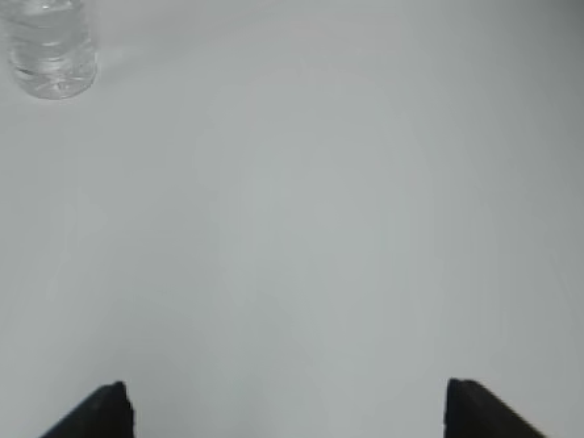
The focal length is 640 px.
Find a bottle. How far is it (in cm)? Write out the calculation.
Location: (49, 36)
Edge pixels: (9, 53), (91, 36)
Apparent size = sqrt((91 - 9)^2 + (53 - 36)^2) = 84 px
Real size ≈ 5.9 cm
Distance = focal length * real size / apparent size = 640 * 5.9 / 84 = 45.0 cm
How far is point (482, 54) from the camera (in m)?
0.573
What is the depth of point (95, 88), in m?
0.504
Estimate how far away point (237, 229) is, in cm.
43.6
